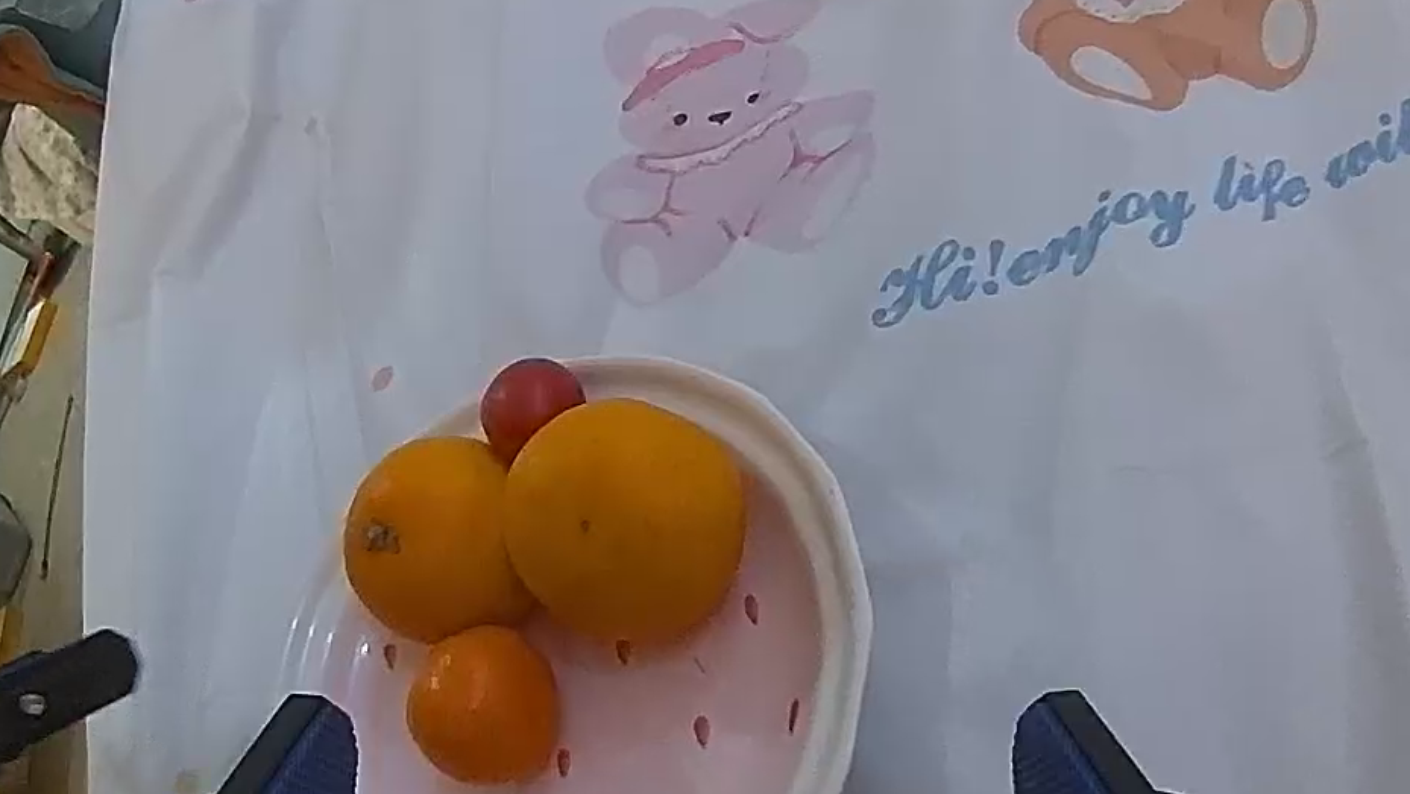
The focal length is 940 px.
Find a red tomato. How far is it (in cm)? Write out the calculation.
Location: (531, 392)
Opposite edges: (484, 434), (565, 366)
Span in pixels = √((565 - 484)² + (434 - 366)²) = 106 px
True span ≈ 3.1 cm
Depth = focal length × true span / span in pixels = 940 × 3.1 / 106 = 27.5 cm
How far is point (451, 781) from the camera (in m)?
0.268
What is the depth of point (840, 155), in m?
0.291
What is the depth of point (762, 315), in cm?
28.2
